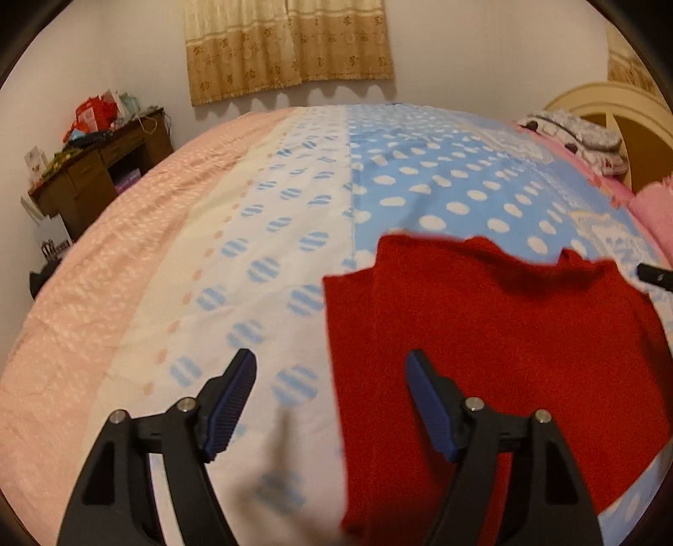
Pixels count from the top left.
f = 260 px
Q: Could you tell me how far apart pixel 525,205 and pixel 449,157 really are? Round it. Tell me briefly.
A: approx 0.19 m
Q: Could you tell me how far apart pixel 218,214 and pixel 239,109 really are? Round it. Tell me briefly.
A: approx 1.86 m
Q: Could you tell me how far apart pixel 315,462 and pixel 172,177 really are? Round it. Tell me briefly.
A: approx 0.55 m
